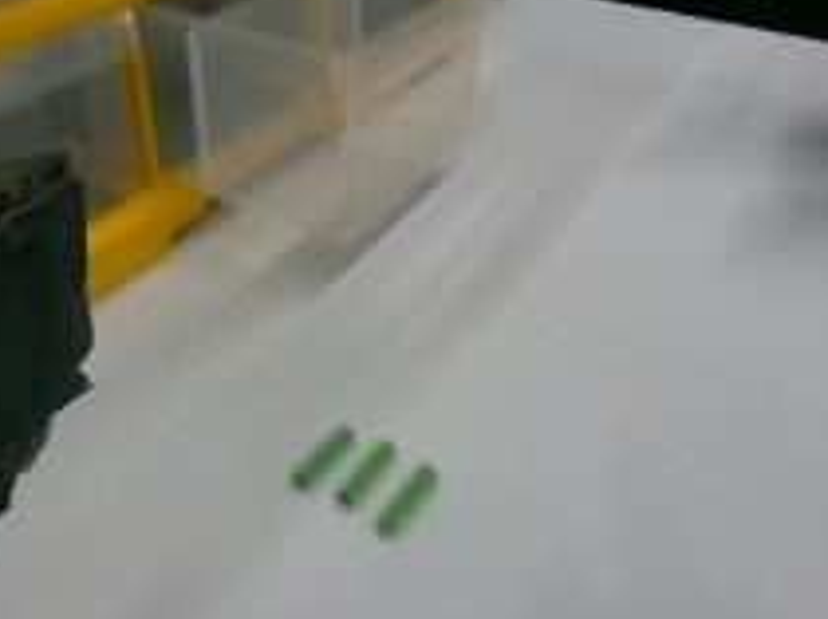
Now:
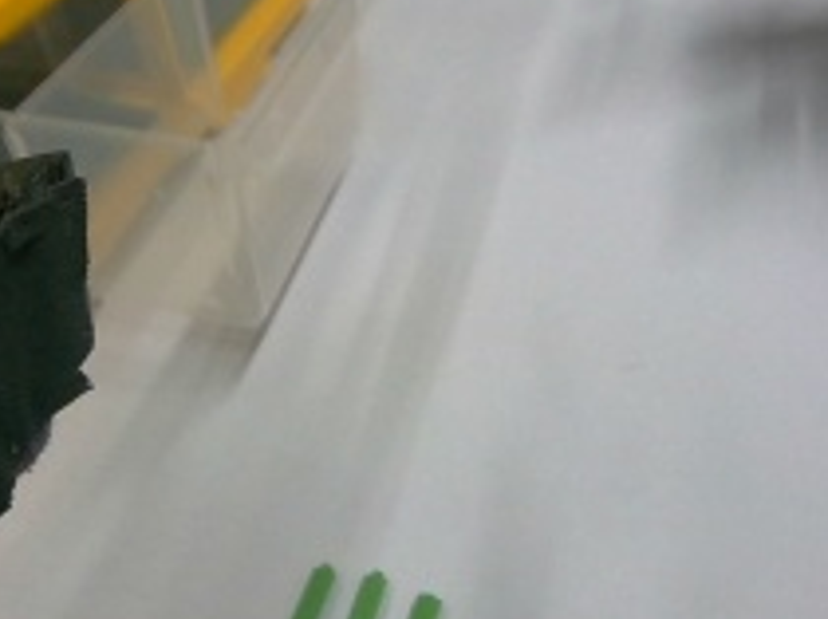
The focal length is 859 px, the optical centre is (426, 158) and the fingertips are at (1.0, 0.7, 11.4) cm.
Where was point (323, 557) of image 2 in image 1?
[347, 421]
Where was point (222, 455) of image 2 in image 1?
[288, 340]
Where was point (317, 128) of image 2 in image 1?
[434, 107]
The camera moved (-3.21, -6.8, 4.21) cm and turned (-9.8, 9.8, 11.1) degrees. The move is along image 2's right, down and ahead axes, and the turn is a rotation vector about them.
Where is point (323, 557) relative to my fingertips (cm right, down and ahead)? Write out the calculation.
Match in image 1: (347, 421)
Lens distortion: small
With the camera's turn undone = (347, 421) rotated by (9.8, -9.8, -11.1) degrees = (240, 296)
Shift in y = 296 - 557 = -261 px
Pixels from centre = 296 - 158 = 138 px
Depth = (focal length × move down - pixels from centre × move ahead) / shift = (859 × (-6.8) - 138 × 4.21) / (-261) = (-5841.2 - 580.98) / (-261) = -6422.18 / (-261) = 24.6 cm
Right of the camera = (x - centre x) × depth / focal length = (323 - 426) × 24.6 / 859 = -2.9 cm
Down from the camera = (y - centre y) × depth / focal length = (557 - 158) × 24.6 / 859 = 11.4 cm
From the fingertips = (right, down, depth) - fingertips = (-2.9, 11.4, 24.6) - (1.0, 0.7, 11.4) = (-3.9, 10.7, 13.2) cm
Between the fingers? no
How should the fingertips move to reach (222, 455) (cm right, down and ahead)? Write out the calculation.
Match in image 1: (288, 340)
Lens distortion: small
With the camera's turn undone = (288, 340) rotated by (9.8, -9.8, -11.1) degrees = (162, 233)
Shift in y = 233 - 455 = -222 px
Pixels from centre = 233 - 158 = 75 px
Depth = (focal length × move down - pixels from centre × move ahead) / shift = (859 × (-6.8) - 75 × 4.21) / (-222) = (-5841.2 - 315.75) / (-222) = -6156.95 / (-222) = 27.7 cm
Right of the camera = (x - centre x) × depth / focal length = (222 - 426) × 27.7 / 859 = -6.6 cm
Down from the camera = (y - centre y) × depth / focal length = (455 - 158) × 27.7 / 859 = 9.6 cm
From the fingertips = (right, down, depth) - fingertips = (-6.6, 9.6, 27.7) - (1.0, 0.7, 11.4) = (-7.6, 8.9, 16.3) cm
Between the fingers? no
